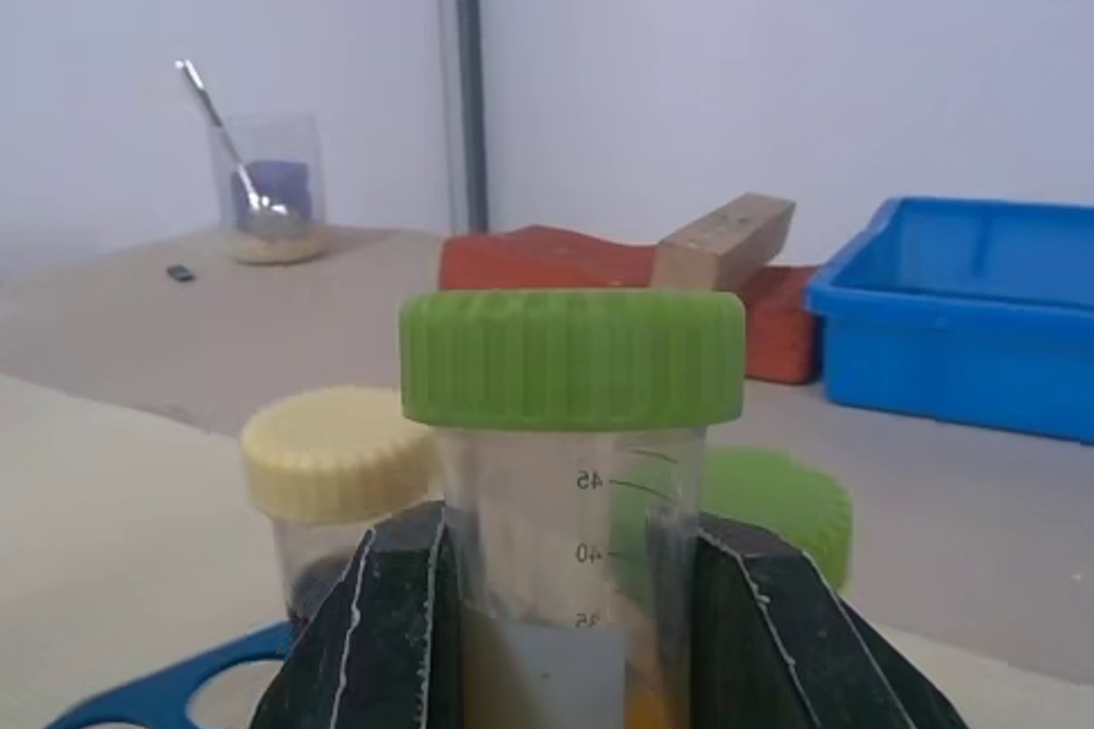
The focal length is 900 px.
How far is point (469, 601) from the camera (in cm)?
8.1
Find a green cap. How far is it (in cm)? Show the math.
Pixel: (492, 358)
Edge pixels: (402, 361), (741, 361)
Size in the image = 741 − 402 = 339 px
Physical size ≈ 2.9 cm
Depth = focal length × physical size ÷ size in the image = 900 × 2.9 ÷ 339 = 7.7 cm
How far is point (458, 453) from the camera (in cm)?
8.0
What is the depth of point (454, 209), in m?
0.995
